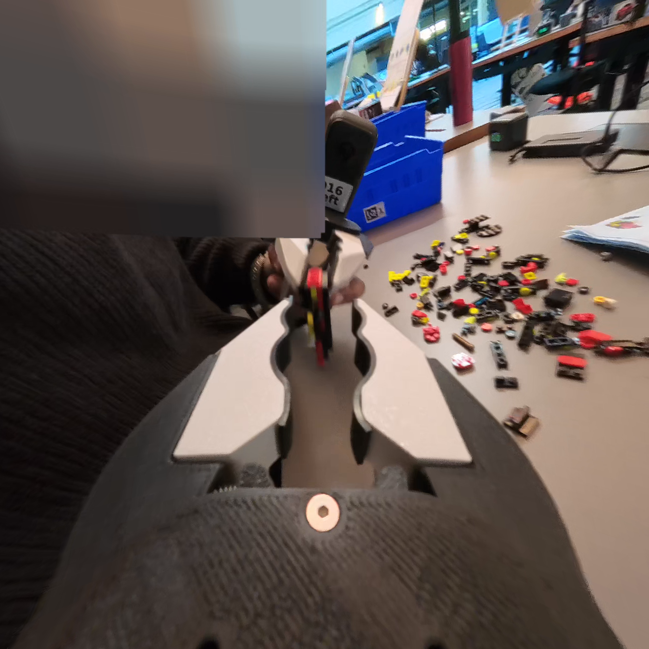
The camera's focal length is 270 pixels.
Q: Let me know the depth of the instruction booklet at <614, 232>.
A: 0.283 m
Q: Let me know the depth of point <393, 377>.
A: 0.085 m
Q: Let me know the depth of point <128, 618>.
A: 0.039 m
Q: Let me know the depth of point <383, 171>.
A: 0.483 m
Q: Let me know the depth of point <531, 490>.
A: 0.057 m
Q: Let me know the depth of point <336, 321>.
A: 0.361 m
